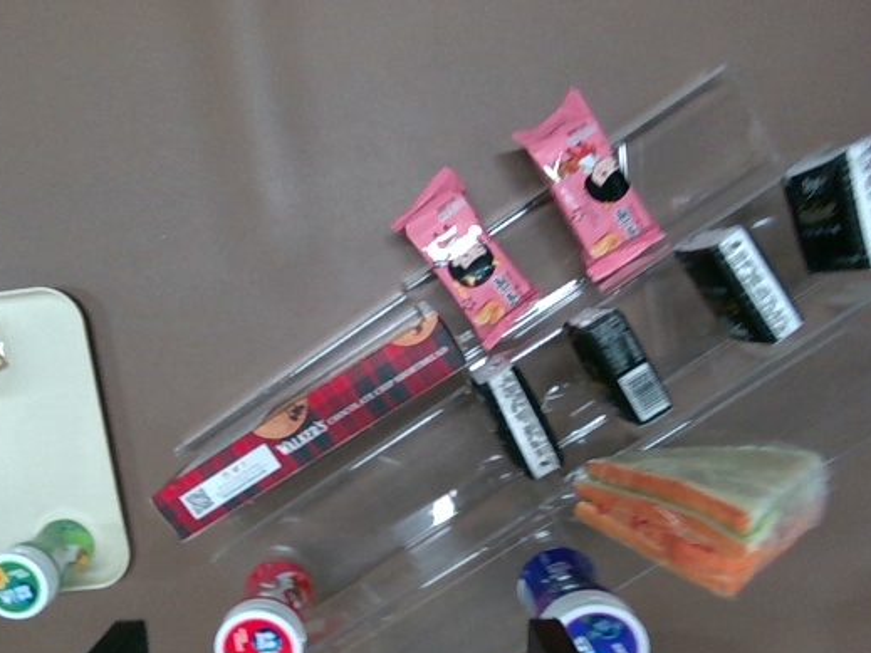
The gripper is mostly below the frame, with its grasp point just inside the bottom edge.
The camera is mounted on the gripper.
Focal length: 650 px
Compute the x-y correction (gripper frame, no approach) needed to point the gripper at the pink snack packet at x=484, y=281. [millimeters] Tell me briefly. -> You'd move 79 millimeters right and 101 millimeters up.
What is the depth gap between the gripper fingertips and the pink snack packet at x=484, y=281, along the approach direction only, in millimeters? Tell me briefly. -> About 327 millimeters.
